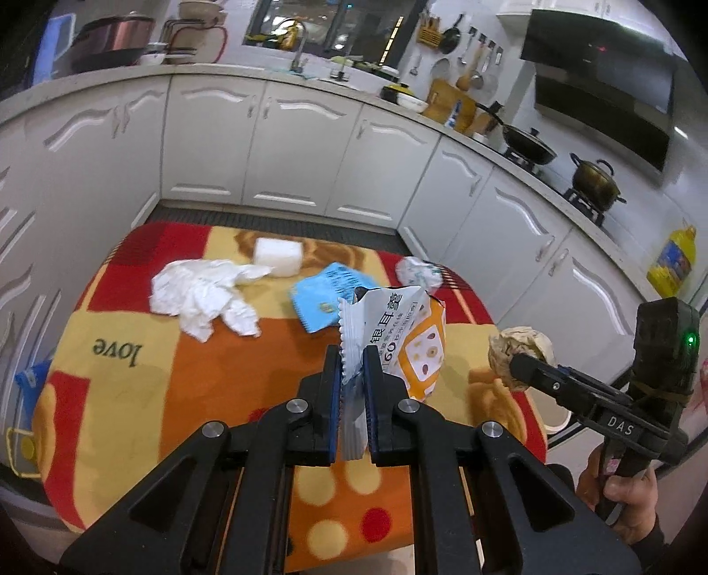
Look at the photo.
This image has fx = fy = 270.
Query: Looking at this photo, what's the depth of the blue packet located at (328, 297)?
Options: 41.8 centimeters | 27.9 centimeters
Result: 27.9 centimeters
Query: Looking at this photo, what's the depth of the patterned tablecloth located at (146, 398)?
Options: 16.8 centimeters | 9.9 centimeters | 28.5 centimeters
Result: 16.8 centimeters
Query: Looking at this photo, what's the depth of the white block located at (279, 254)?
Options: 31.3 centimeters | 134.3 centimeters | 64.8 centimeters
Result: 31.3 centimeters
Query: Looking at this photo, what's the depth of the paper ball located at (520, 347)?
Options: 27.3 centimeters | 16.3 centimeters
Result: 16.3 centimeters
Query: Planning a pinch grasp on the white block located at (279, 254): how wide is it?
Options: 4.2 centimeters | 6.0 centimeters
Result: 6.0 centimeters
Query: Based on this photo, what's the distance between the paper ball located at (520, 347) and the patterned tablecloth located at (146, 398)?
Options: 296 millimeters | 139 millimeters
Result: 296 millimeters
